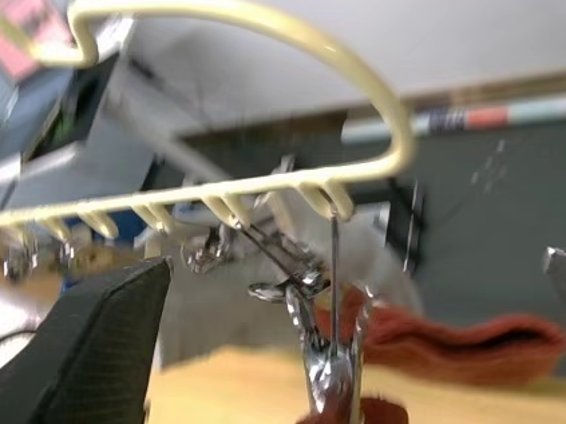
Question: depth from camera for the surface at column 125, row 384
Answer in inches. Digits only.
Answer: 3.2

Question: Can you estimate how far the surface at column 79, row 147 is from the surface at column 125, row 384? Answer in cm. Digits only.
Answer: 102.1

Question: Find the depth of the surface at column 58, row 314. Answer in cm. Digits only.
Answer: 7.6

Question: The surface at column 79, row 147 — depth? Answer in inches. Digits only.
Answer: 40.3

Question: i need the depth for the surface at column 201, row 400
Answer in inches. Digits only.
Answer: 18.9

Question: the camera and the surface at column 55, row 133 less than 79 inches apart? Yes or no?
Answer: Yes

